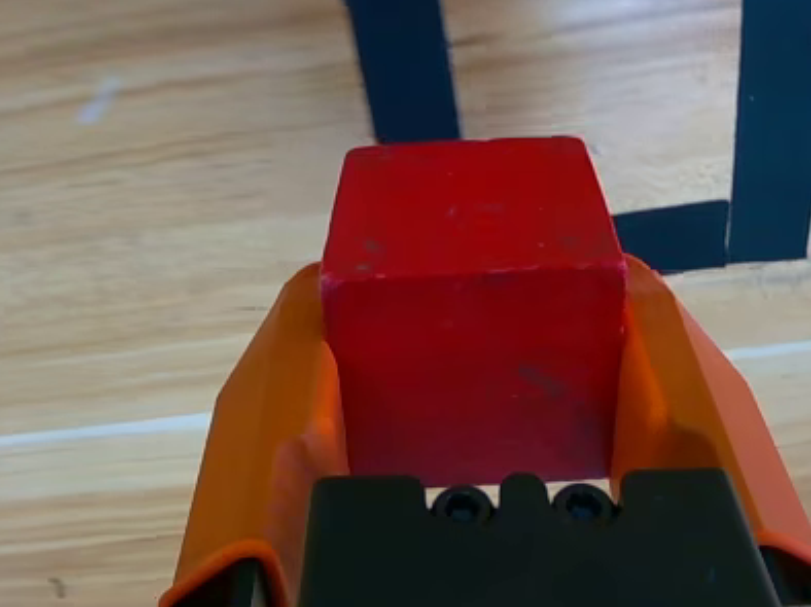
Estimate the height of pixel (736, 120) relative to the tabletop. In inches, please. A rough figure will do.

Its height is 0 inches.

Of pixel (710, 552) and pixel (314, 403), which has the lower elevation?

It's pixel (314, 403).

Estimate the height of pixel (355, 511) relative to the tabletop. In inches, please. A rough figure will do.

Its height is 5 inches.

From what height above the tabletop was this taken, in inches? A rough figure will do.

It's 7 inches up.

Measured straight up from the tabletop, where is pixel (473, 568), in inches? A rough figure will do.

It's 5 inches up.

